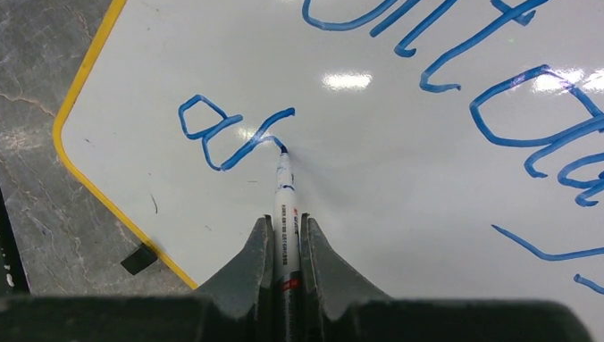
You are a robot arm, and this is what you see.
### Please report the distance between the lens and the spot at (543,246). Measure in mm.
roughly 180 mm

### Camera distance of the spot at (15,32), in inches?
roughly 10.6 in

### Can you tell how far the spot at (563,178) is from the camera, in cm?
roughly 16.6 cm

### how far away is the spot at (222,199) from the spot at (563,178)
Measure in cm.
roughly 16.7 cm

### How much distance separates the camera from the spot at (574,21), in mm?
roughly 143 mm

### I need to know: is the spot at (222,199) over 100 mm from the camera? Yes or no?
yes

